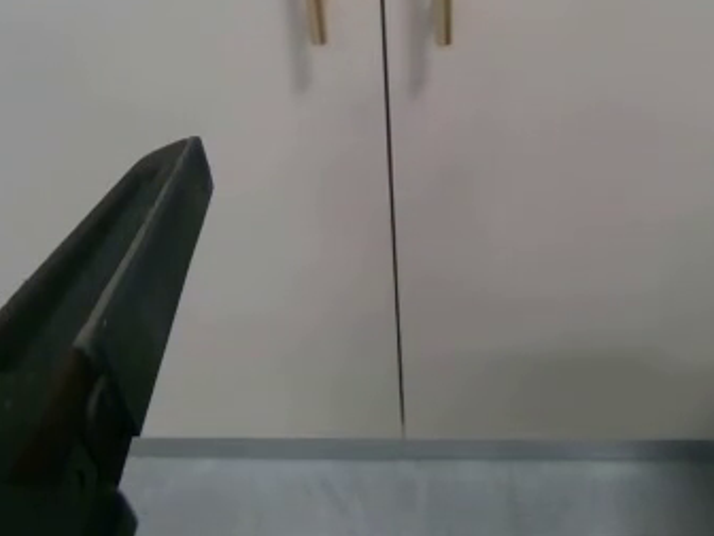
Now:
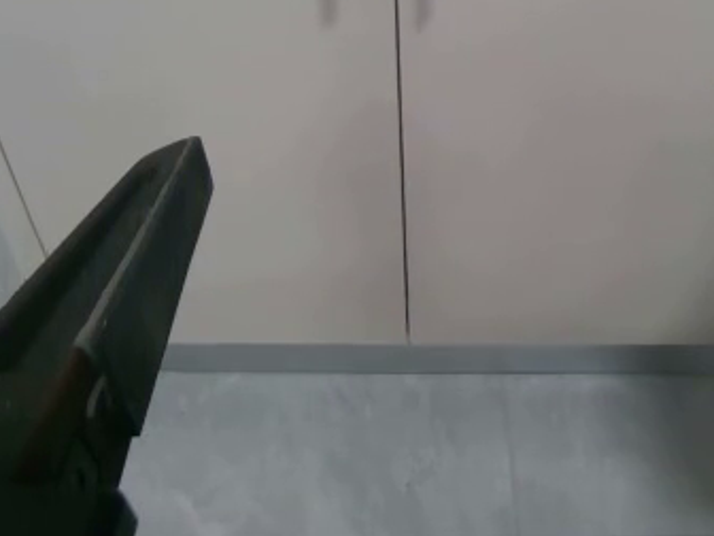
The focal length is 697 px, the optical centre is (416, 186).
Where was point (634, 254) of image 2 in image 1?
[667, 344]
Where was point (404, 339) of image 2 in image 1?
[399, 430]
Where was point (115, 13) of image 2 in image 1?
[40, 76]
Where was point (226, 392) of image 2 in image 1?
[197, 479]
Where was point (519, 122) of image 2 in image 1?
[535, 201]
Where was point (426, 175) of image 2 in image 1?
[422, 259]
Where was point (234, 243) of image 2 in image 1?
[198, 330]
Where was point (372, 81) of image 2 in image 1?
[357, 155]
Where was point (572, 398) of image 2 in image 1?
[590, 490]
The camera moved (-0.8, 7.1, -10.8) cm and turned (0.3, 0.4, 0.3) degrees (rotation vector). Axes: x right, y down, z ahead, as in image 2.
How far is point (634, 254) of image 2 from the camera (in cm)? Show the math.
Match in image 1: (667, 344)
Lens distortion: small
Corrected for the turn = (667, 344) rotated by (-0.3, -0.4, -0.3) degrees = (663, 346)
Parallax in y = 346 - 254 = 92 px
Pixels from centre = 346 - 186 = 160 px
Depth = (focal length * move down - pixels from centre * move ahead) / parallax = (697 * 7.1 - 160 * (-10.8)) / 92 = (4948.7 - (-1728)) / 92 = 6676.7 / 92 = 72.6 cm
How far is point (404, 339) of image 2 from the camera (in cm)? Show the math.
Match in image 1: (399, 430)
Lens distortion: small
Corrected for the turn = (399, 430) rotated by (-0.3, -0.4, -0.3) degrees = (395, 434)
Parallax in y = 434 - 339 = 95 px
Pixels from centre = 434 - 186 = 248 px
Depth = (focal length * move down - pixels from centre * move ahead) / parallax = (697 * 7.1 - 248 * (-10.8)) / 95 = (4948.7 - (-2678.4)) / 95 = 7627.1 / 95 = 80.3 cm
